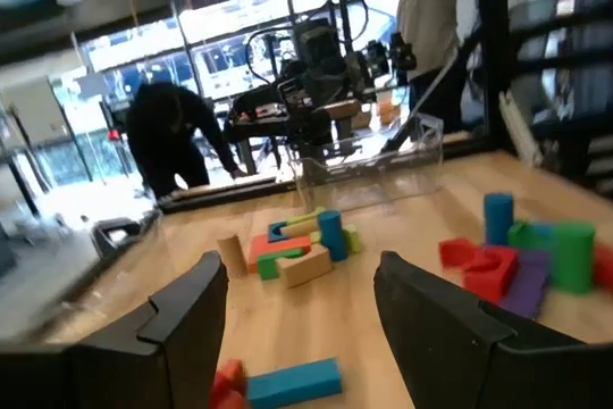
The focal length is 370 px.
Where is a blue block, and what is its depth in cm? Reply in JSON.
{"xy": [328, 217], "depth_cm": 43.4}
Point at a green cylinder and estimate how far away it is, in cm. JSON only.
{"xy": [573, 234], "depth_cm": 30.5}
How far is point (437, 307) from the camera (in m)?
0.073
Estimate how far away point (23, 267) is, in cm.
305.0
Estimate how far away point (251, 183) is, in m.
0.784
